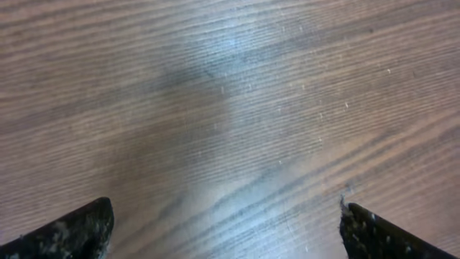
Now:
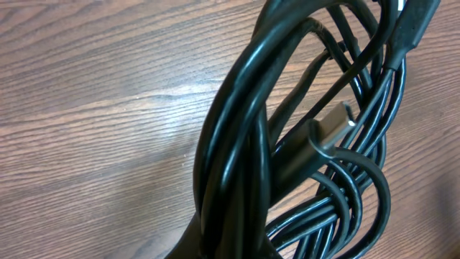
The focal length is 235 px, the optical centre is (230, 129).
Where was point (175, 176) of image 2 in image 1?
[212, 107]
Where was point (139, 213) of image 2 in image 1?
[160, 161]
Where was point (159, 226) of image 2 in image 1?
[190, 179]
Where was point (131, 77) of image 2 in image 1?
out of view
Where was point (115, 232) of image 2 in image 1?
[130, 185]
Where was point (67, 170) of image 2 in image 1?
[49, 98]
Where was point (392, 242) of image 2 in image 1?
out of view
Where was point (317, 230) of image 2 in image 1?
out of view
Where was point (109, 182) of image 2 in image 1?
[113, 115]
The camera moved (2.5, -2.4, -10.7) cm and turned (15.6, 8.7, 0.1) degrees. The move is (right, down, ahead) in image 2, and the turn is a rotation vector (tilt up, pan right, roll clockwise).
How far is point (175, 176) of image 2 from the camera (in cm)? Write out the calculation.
Same point in image 1: (212, 107)
Lens distortion: small
Without the rotation = (212, 107) rotated by (-15.6, -8.7, -0.1) degrees = (175, 172)
Parallax in y = 172 - 176 = -4 px, too small to triangulate
Depth ≈ 27.5 cm
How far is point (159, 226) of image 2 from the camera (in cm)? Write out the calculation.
Same point in image 1: (190, 179)
Lens distortion: small
Without the rotation = (190, 179) rotated by (-15.6, -8.7, -0.1) degrees = (145, 256)
Parallax in y = 256 - 226 = 30 px
Pixels from centre = 256 - 129 = 127 px
Depth = (focal length · move down - pixels from centre · move ahead) / parallax = (235 · (-2.4) - 127 · (-10.7)) / 30 = (-564 - (-1358.9)) / 30 = 794.9 / 30 = 26.5 cm
